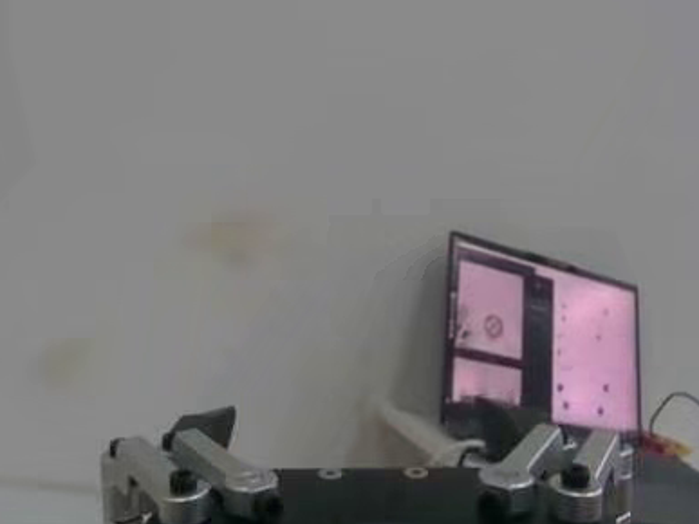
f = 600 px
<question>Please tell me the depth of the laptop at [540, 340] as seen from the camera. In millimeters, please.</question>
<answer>Close to 821 millimeters.</answer>
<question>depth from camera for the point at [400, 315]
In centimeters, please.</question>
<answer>Roughly 80.9 centimeters.</answer>
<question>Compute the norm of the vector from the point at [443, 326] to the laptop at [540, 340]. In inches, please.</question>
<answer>Just about 5.3 inches.</answer>
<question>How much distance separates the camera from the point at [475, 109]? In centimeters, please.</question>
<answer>84.9 centimeters from the camera.</answer>
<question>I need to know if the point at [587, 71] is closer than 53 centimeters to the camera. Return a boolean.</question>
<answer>false</answer>
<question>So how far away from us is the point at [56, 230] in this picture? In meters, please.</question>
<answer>Around 0.645 meters.</answer>
